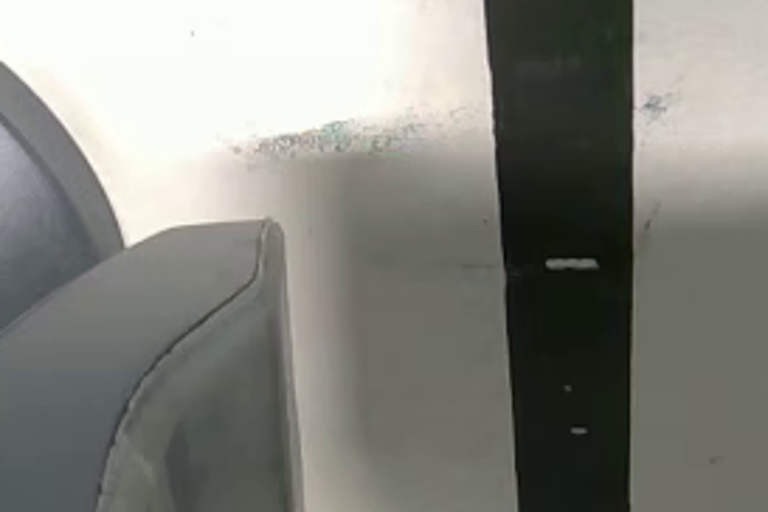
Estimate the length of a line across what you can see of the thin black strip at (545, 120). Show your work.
Actual size: about 1.9 cm
Endpoints: (496, 120), (631, 120)
Apparent size = 631 - 496 = 135 px
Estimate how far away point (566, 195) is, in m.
0.168
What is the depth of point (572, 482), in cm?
20.0
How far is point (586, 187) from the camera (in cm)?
16.7
